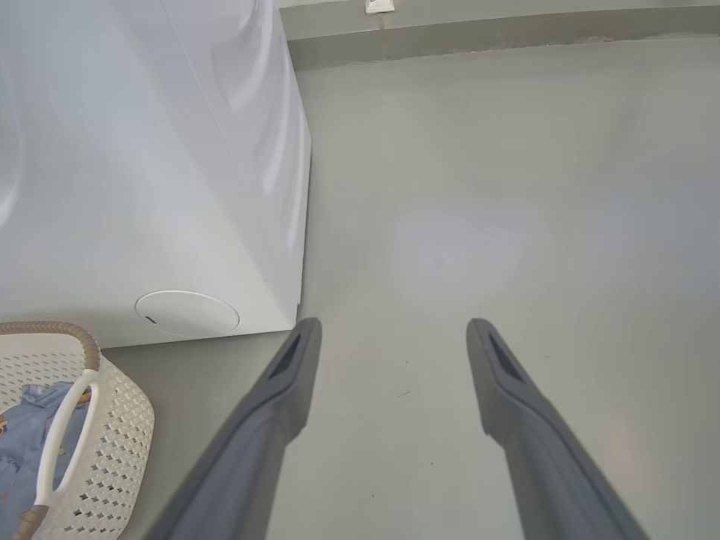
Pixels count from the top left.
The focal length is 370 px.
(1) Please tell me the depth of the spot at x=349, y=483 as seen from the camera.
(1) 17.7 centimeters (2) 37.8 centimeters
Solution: 2
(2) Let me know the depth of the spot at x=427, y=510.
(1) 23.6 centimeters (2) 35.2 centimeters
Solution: 2
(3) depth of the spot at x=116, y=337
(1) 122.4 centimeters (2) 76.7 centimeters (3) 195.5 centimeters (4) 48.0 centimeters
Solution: 4
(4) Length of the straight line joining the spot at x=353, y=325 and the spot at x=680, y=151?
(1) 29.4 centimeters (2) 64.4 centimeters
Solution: 2
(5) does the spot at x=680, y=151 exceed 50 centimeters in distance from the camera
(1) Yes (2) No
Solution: 1
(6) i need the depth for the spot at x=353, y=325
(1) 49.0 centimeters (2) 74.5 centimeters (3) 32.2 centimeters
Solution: 1
